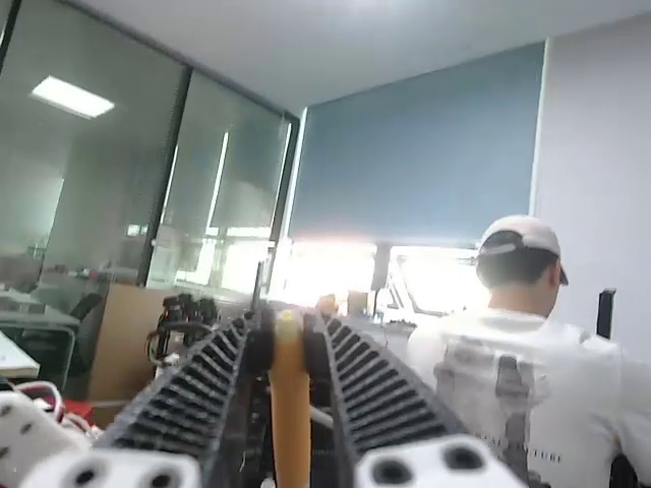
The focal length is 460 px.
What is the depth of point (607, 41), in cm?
202.7
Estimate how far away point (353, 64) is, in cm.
270.7
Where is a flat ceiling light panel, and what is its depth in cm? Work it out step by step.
Pixel: (72, 97)
Endpoints: (68, 111), (77, 86)
Span in the image = √((77 - 68)² + (111 - 86)²) = 27 px
Real span ≈ 14.9 cm
Distance = focal length × real span / span in the image = 460 × 14.9 / 27 = 253.9 cm
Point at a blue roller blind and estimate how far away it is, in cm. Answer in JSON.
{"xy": [417, 151], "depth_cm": 259.1}
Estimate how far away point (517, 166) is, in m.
2.183
